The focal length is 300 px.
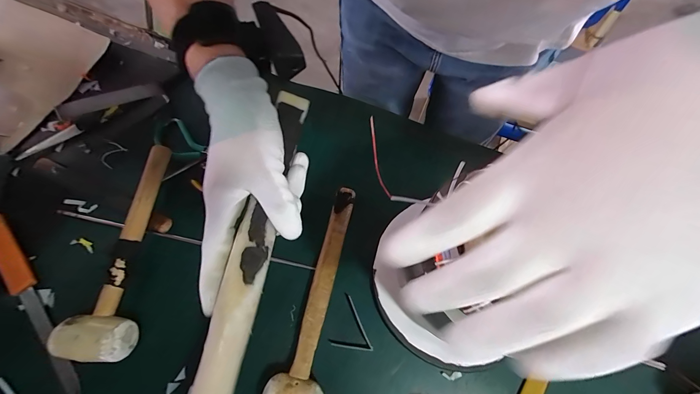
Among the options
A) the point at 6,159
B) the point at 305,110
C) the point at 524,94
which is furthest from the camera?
the point at 6,159

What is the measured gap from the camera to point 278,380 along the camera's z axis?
0.993 feet

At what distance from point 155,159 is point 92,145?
150 millimetres

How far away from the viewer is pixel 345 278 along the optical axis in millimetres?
377

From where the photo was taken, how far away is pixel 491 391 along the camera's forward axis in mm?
335

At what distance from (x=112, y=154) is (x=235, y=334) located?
1.329ft

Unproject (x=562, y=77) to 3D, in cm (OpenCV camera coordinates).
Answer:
(9.5, -5.4, 13.5)

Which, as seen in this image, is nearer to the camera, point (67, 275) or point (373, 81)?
point (67, 275)

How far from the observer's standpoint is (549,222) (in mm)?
112

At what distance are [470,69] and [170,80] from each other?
0.491m

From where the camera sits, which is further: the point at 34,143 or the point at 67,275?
the point at 34,143

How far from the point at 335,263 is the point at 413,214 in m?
0.122

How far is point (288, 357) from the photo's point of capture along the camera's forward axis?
13.40 inches

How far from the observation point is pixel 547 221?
0.112 meters

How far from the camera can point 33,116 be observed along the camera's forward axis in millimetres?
489

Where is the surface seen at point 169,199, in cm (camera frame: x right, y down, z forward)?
(-24.4, 0.3, 40.6)

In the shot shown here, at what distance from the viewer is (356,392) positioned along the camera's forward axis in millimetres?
331

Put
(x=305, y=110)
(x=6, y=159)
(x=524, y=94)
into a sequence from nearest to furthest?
(x=524, y=94), (x=305, y=110), (x=6, y=159)

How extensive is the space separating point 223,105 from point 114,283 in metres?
0.269

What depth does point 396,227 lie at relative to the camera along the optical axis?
15.57 inches

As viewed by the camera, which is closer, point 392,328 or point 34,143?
point 392,328

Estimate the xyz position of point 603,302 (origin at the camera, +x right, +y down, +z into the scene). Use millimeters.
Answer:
(91, 38, 108)

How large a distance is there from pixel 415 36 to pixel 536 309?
0.404 meters
